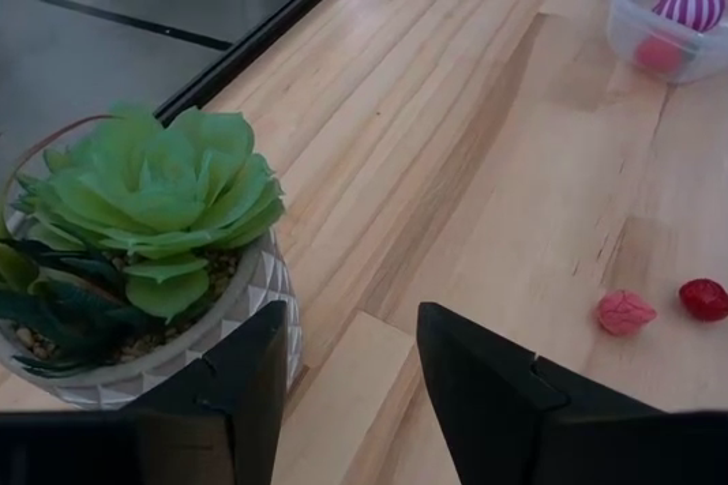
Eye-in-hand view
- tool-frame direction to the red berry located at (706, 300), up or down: Down.
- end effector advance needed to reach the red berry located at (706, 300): 137 millimeters.
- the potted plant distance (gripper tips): 82 millimeters.
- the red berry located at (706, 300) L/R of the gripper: Right.
